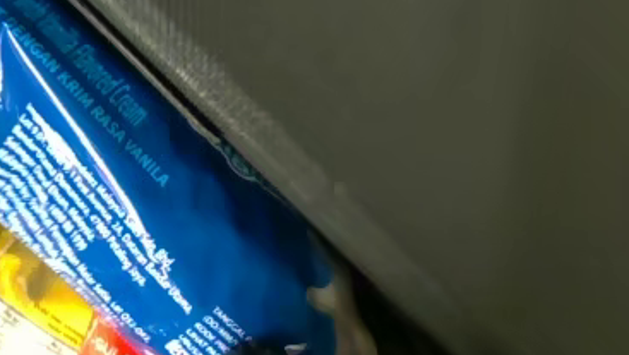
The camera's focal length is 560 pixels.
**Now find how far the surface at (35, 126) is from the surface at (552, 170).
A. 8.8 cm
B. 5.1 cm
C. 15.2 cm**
A

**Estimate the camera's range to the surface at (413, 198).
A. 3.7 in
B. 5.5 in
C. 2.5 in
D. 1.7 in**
A

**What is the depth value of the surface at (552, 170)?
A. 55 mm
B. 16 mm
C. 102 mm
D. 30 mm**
C

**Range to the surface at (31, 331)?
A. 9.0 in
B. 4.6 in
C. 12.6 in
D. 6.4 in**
B

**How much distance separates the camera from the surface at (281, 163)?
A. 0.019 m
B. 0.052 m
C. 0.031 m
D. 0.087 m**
D

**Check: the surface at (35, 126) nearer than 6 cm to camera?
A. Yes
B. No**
B

